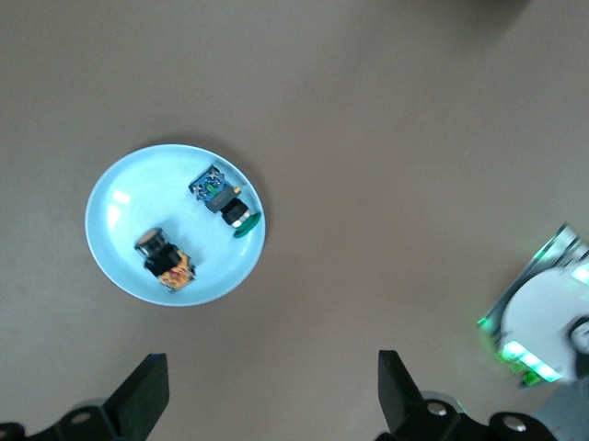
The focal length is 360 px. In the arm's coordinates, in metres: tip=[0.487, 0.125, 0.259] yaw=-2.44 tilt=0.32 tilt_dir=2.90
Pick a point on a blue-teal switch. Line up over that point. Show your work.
Blue-teal switch: pixel (221, 197)
Spot straight below the gripper: (244, 209)
Error right in the image ≈ -0.023 m
Error up in the image ≈ 0.017 m
Image right, in the arm's axes = (cos(yaw), sin(yaw)) = (cos(-2.44), sin(-2.44)) = (-0.764, -0.645)
Image up, in the arm's axes = (-sin(yaw), cos(yaw)) = (0.645, -0.764)
Move = error right × image right + error up × image up = -0.023 × (-0.764, -0.645) + 0.017 × (0.645, -0.764) = (0.029, 0.002) m
New position = tip + move = (0.487, 0.125) + (0.029, 0.002) = (0.516, 0.127) m
Distance to move = √(0.029² + 0.002²) = 0.029 m
Lined up before the move (within 0.02 m)? 0.029 ≥ 0.02, so no
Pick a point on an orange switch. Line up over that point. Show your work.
Orange switch: pixel (166, 261)
Spot straight below the gripper: (244, 209)
Error right in the image ≈ -0.087 m
Error up in the image ≈ -0.050 m
Image right, in the arm's axes = (cos(yaw), sin(yaw)) = (cos(-2.44), sin(-2.44)) = (-0.764, -0.645)
Image up, in the arm's axes = (-sin(yaw), cos(yaw)) = (0.645, -0.764)
Move = error right × image right + error up × image up = -0.087 × (-0.764, -0.645) + (-0.050) × (0.645, -0.764) = (0.034, 0.094) m
New position = tip + move = (0.487, 0.125) + (0.034, 0.094) = (0.521, 0.219) m
Distance to move = √(0.034² + 0.094²) = 0.100 m
Lined up before the move (within 0.02 m)? 0.100 ≥ 0.02, so no
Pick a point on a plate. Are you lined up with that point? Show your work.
Plate: pixel (114, 197)
Spot straight below the gripper: (244, 209)
Error right in the image ≈ -0.134 m
Error up in the image ≈ 0.016 m
Image right, in the arm's axes = (cos(yaw), sin(yaw)) = (cos(-2.44), sin(-2.44)) = (-0.764, -0.645)
Image up, in the arm's axes = (-sin(yaw), cos(yaw)) = (0.645, -0.764)
Move = error right × image right + error up × image up = -0.134 × (-0.764, -0.645) + 0.016 × (0.645, -0.764) = (0.113, 0.074) m
New position = tip + move = (0.487, 0.125) + (0.113, 0.074) = (0.600, 0.199) m
Distance to move = √(0.113² + 0.074²) = 0.135 m
Lined up (within 0.02 m)? 0.135 ≥ 0.02, so no
